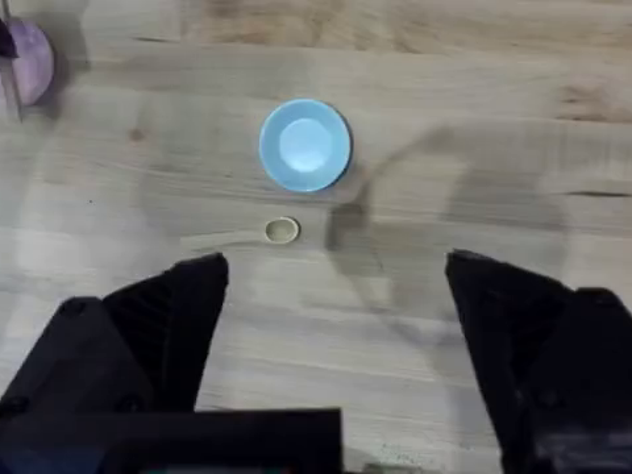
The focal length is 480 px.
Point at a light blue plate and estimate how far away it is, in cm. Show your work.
Location: (306, 137)
Edges: (305, 99), (305, 191)
Size in pixels = 191 - 99 = 92 px
Actual size ≈ 7.8 cm
Depth = focal length × actual size / size in pixels = 480 × 7.8 / 92 = 40.7 cm
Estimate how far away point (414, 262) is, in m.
0.421
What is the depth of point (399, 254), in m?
0.422
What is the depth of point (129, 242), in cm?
45.2
